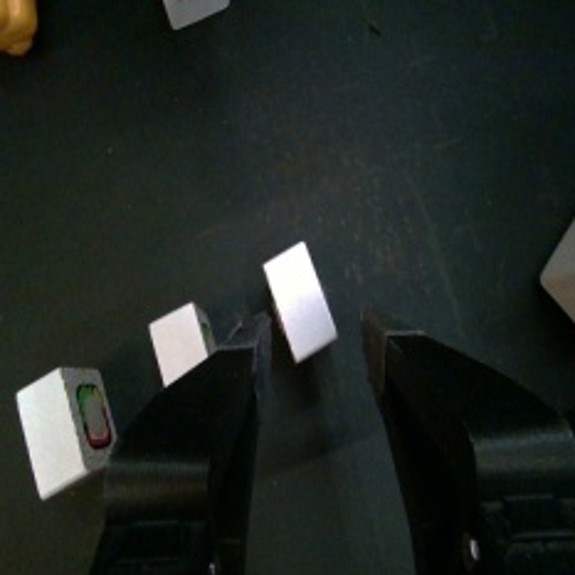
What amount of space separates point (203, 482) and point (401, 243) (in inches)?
6.69

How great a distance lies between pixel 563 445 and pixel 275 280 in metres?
0.122

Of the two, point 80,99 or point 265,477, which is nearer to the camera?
point 265,477

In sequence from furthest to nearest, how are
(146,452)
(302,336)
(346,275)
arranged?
(346,275)
(302,336)
(146,452)

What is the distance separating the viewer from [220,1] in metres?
0.237

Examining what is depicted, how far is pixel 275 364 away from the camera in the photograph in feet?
0.666

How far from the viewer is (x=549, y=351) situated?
0.661 feet

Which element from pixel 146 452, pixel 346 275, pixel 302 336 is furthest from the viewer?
pixel 346 275

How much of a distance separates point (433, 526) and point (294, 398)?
0.106 meters

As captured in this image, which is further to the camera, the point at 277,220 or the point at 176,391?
the point at 277,220

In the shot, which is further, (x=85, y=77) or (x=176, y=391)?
(x=85, y=77)

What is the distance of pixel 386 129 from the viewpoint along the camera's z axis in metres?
0.228

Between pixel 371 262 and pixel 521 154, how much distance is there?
10.5cm

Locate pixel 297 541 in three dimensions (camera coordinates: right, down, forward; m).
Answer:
(0.005, 0.092, 0.186)

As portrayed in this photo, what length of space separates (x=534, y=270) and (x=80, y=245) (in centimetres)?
25.2

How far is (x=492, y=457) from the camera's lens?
2.75 inches

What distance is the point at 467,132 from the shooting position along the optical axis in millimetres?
227

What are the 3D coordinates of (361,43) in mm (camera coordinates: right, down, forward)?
(46, -114, 239)

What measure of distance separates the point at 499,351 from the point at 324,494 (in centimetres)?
10.8

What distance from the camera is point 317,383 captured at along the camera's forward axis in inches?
7.91

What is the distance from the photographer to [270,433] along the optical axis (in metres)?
0.197

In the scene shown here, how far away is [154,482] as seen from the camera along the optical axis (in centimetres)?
7.1

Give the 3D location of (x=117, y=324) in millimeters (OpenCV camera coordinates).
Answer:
(-90, 15, 207)
